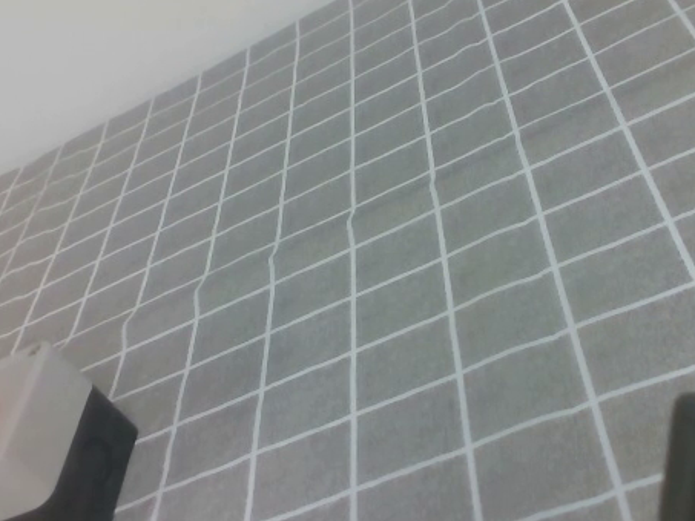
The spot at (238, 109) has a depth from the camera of 0.671 metres.
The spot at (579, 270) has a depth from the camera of 0.362 metres.
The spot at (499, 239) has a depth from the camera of 0.405 metres.
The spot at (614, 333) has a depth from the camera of 0.327 metres.
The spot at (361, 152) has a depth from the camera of 0.532 metres.
